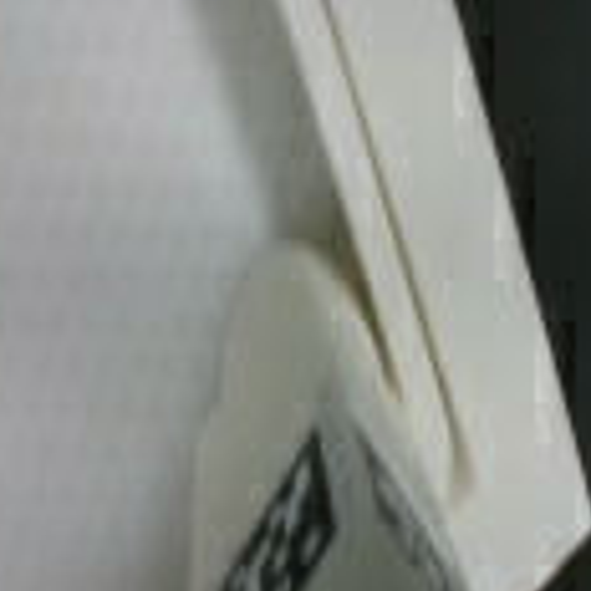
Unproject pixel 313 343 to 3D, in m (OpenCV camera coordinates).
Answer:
(0.003, 0.004, 0.129)

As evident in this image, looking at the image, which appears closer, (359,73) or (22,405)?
(359,73)

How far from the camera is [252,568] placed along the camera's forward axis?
0.114m

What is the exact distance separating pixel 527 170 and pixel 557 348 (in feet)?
0.089

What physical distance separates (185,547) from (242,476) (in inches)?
3.04

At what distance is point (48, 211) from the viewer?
0.576ft

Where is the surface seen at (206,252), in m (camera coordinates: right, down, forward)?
(-0.020, -0.005, 0.180)

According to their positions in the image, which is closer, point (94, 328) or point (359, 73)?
point (359, 73)

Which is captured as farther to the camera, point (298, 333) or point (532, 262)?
point (532, 262)

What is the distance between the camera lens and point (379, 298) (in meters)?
0.160

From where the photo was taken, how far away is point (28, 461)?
183 millimetres

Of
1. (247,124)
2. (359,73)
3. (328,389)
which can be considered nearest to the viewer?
(328,389)

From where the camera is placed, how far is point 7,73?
0.559 ft

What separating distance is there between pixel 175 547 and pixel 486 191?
0.086 metres

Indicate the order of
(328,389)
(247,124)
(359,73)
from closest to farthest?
(328,389), (359,73), (247,124)

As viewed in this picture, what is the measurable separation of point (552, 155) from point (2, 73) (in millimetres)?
122

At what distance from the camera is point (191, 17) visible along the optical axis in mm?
172

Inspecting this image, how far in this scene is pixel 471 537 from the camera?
0.554ft

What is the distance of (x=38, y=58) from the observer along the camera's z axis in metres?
0.170

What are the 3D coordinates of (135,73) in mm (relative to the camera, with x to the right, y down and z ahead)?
(-34, -26, 173)

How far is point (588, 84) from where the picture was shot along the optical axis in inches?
7.30

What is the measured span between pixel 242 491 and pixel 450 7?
6.9 cm

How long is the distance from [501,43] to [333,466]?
9.5 cm
